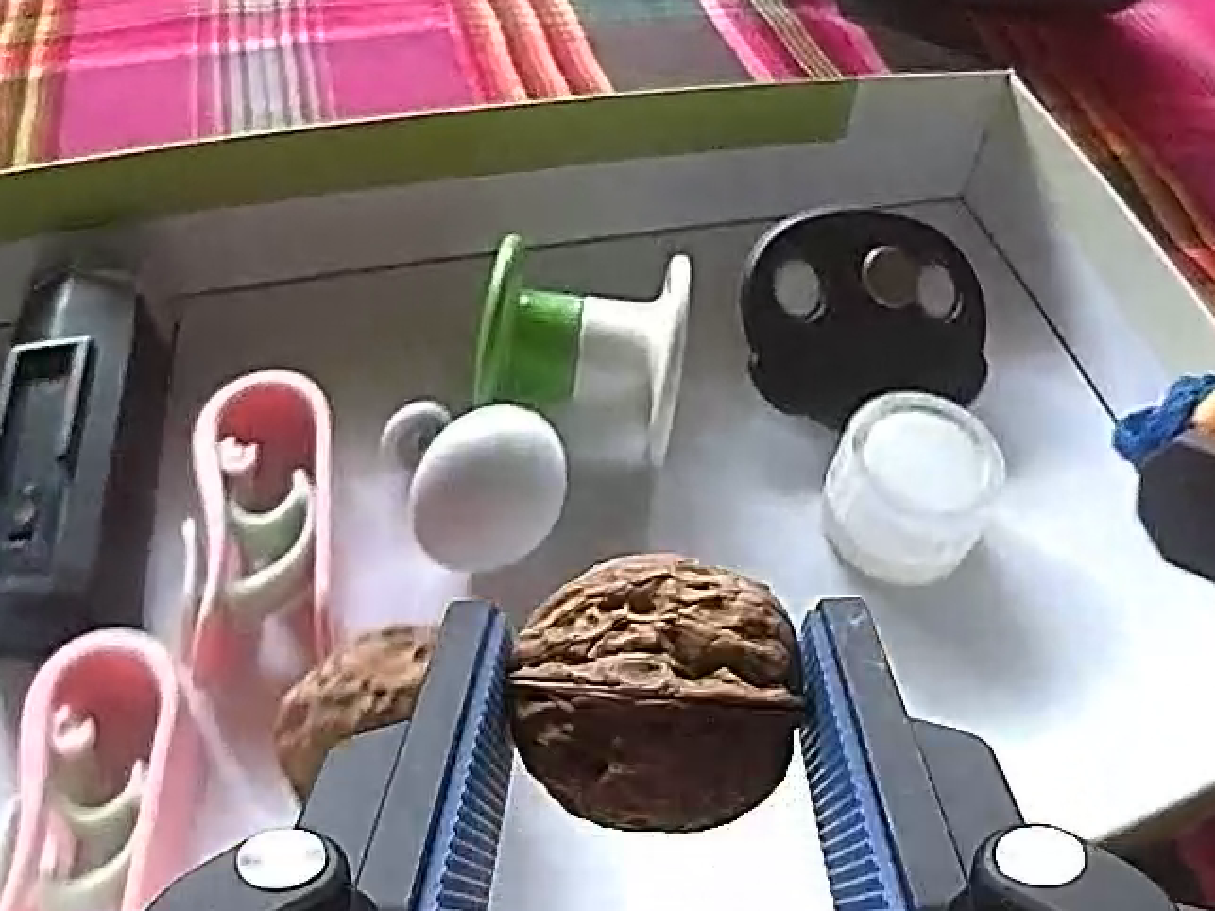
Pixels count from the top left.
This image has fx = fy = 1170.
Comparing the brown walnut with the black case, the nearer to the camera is the brown walnut.
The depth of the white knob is 0.163 m.
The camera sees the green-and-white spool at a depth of 0.178 m.
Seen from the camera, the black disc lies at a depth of 0.201 m.
